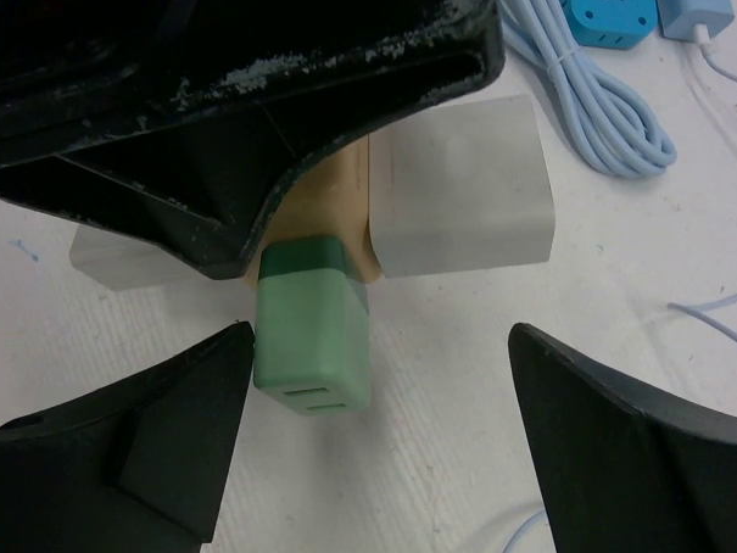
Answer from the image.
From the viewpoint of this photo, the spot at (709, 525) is 0.059m away.
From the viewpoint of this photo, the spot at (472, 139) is 0.152m away.
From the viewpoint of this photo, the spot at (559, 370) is 0.105m away.
